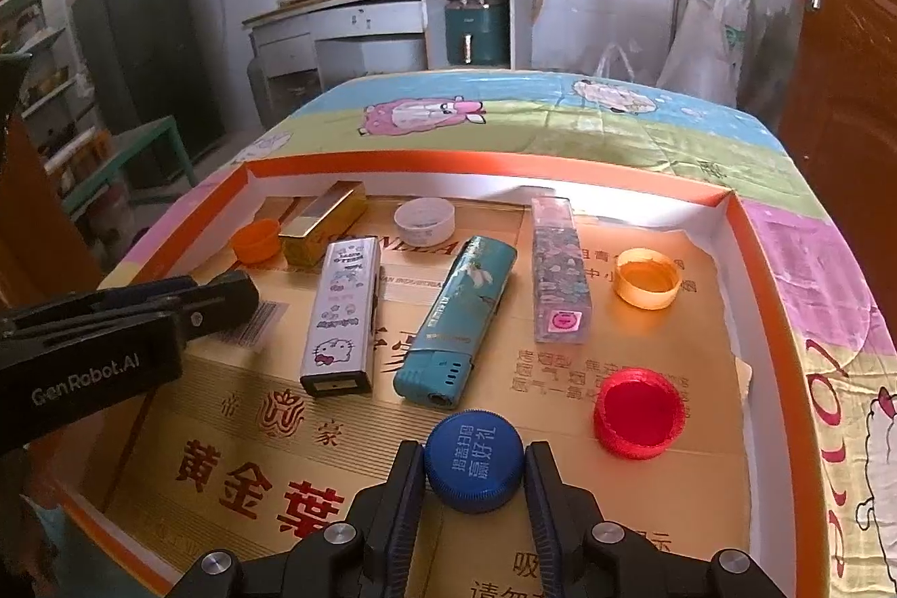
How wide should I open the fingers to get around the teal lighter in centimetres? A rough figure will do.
2cm

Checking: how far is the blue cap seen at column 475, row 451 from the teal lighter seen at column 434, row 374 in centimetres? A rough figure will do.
3cm

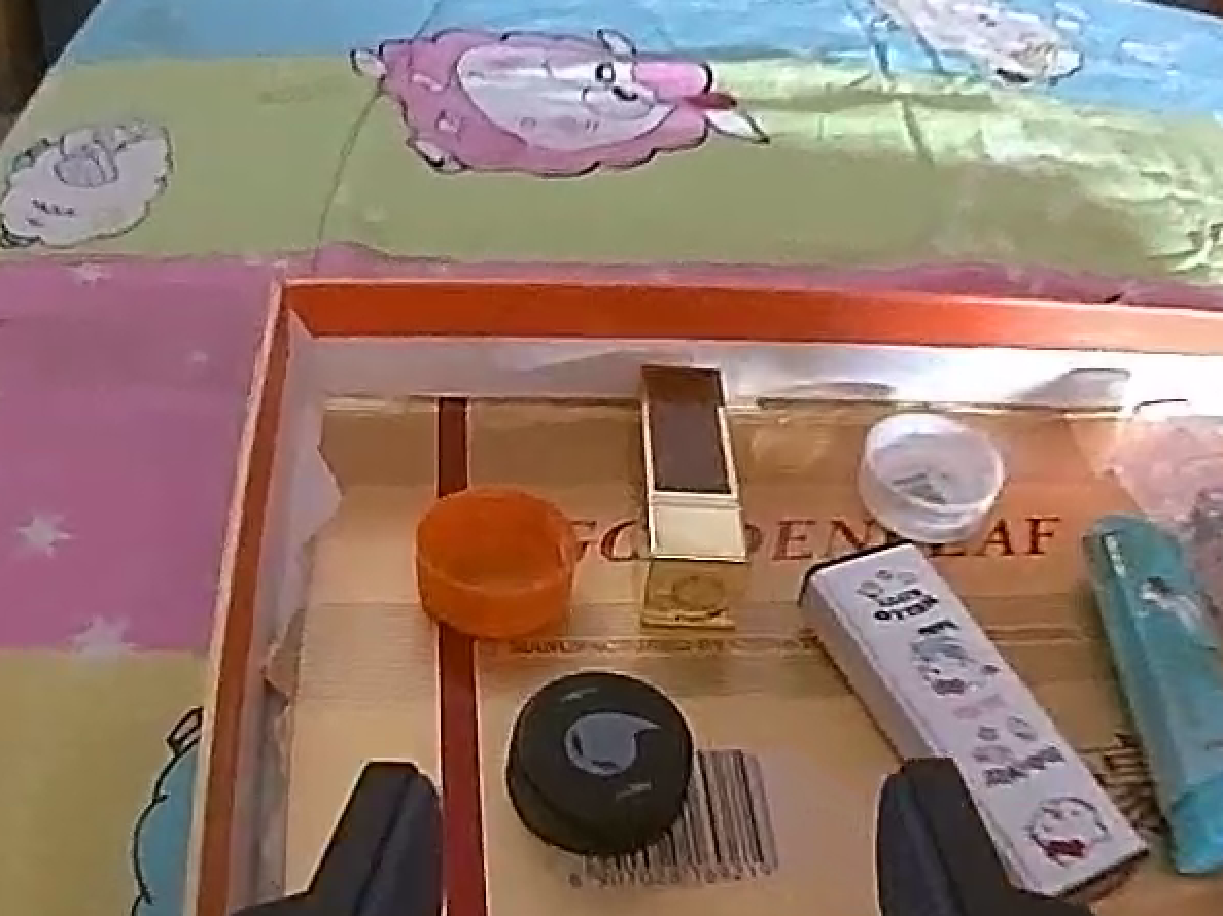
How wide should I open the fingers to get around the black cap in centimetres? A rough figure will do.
3cm

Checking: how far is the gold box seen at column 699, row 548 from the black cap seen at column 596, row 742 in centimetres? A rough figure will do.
5cm

